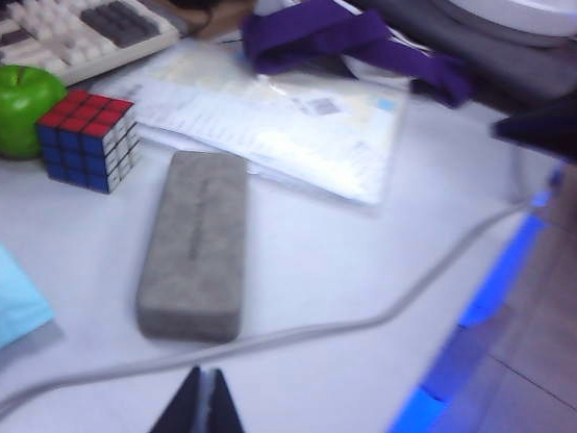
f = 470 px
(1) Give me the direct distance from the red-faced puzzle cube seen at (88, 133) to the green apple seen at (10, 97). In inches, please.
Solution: 3.0 inches
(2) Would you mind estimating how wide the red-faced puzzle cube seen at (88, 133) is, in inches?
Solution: 3.2 inches
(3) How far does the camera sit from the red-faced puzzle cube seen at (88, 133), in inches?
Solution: 13.8 inches
